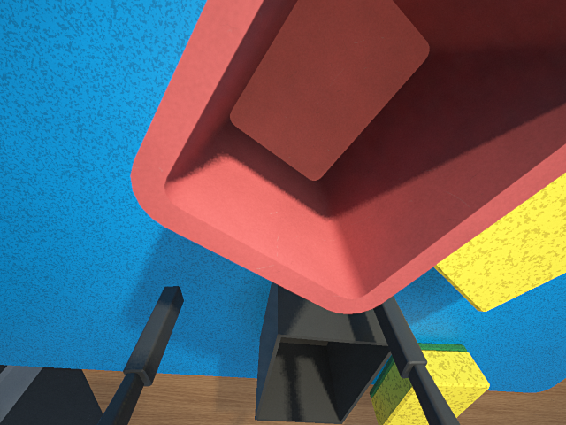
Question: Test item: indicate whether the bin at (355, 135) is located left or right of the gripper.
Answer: Easy: right.

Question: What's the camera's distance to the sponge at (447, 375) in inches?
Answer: 8.0 inches, roughly.

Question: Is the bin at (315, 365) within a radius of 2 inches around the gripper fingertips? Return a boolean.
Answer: false

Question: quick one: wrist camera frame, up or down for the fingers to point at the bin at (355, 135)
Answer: Shift up.

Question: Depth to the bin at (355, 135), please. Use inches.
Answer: 4.9 inches.

